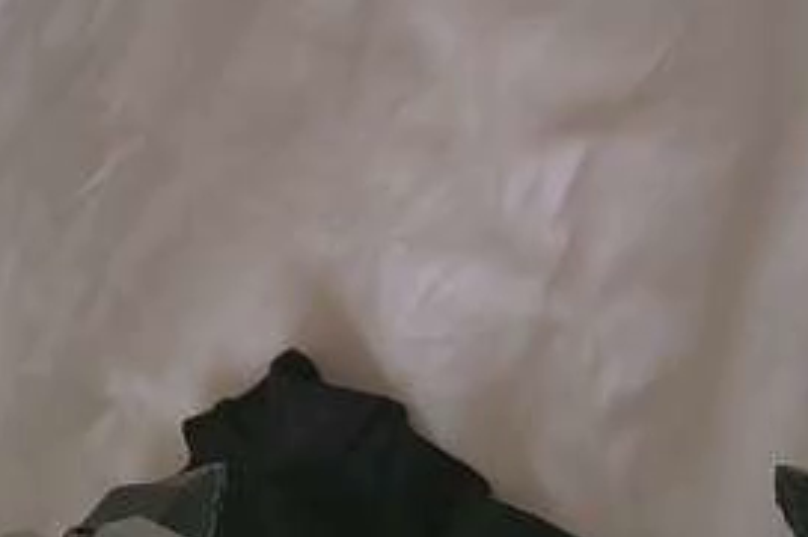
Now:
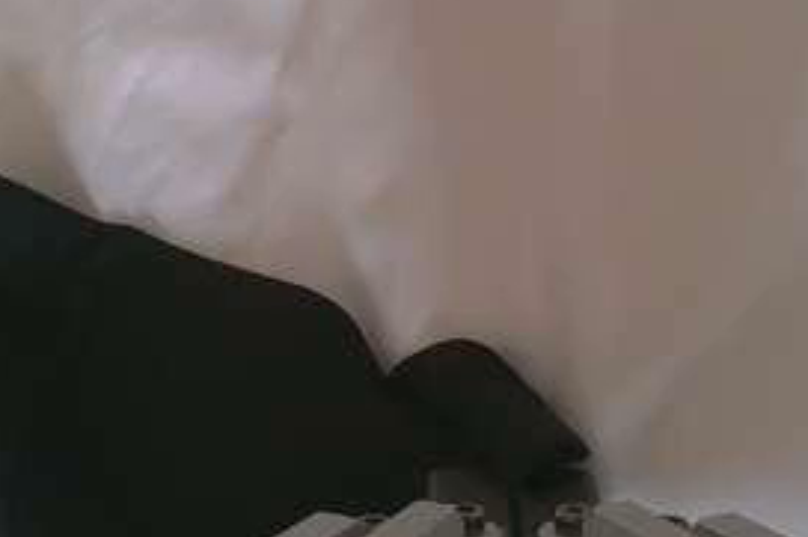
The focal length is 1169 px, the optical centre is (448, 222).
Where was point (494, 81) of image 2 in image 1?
[725, 321]
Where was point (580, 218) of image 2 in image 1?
[794, 435]
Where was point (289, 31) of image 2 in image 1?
[558, 258]
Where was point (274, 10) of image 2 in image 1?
[545, 241]
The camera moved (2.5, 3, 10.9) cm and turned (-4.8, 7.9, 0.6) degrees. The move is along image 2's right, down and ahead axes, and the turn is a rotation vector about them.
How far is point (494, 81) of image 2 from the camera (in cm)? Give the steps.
Match in image 1: (725, 321)
Lens distortion: small
Without the rotation = (725, 321) rotated by (4.8, -7.9, -0.6) degrees = (559, 220)
Shift in y = 220 - 81 = 139 px
Pixels from centre = 220 - 222 = -2 px
Depth = (focal length * move down - pixels from centre * move ahead) / shift = (1169 * 3 - (-2) * 10.9) / 139 = (3507 - (-21.8)) / 139 = 3528.8 / 139 = 25.4 cm
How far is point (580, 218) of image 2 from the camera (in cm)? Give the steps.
Match in image 1: (794, 435)
Lens distortion: small
Without the rotation = (794, 435) rotated by (4.8, -7.9, -0.6) degrees = (623, 327)
Shift in y = 327 - 218 = 109 px
Pixels from centre = 327 - 222 = 105 px
Depth = (focal length * move down - pixels from centre * move ahead) / shift = (1169 * 3 - 105 * 10.9) / 109 = (3507 - 1144.5) / 109 = 2362.5 / 109 = 21.7 cm
